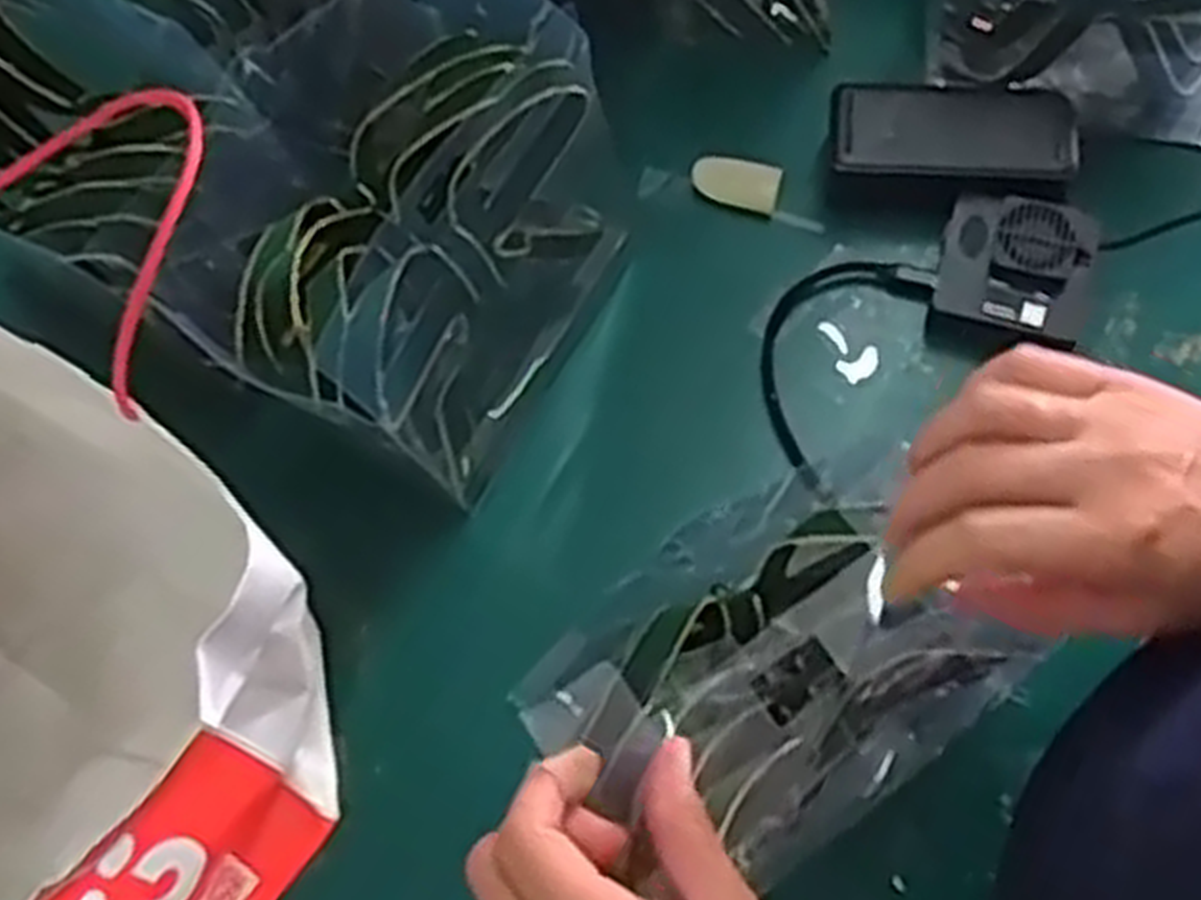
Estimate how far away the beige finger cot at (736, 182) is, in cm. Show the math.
Opposite edges: (690, 171), (779, 194)
Actual span ≈ 5.0 cm
Span in the image = √((779 - 690)² + (194 - 171)²) = 92 px
Focal length ≈ 1310 px
Depth = focal length · actual span / span in the image = 1310 · 5.0 / 92 = 71.2 cm
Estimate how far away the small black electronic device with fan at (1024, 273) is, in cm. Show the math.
Opposite edges: (939, 258), (1091, 286)
Actual span ≈ 8.0 cm
Span in the image = √((1091 - 939)² + (286 - 258)²) = 155 px
Depth = focal length · actual span / span in the image = 1310 · 8.0 / 155 = 67.6 cm
